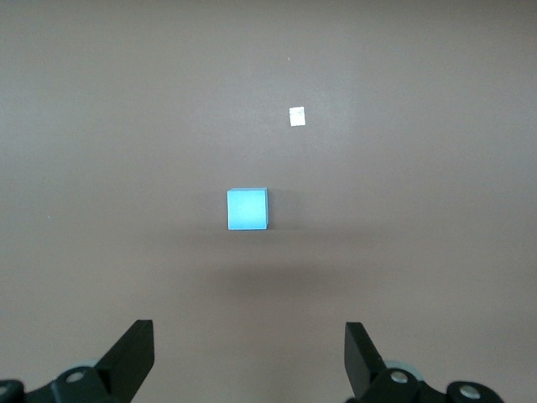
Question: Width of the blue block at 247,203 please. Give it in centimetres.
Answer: around 6.0 centimeters

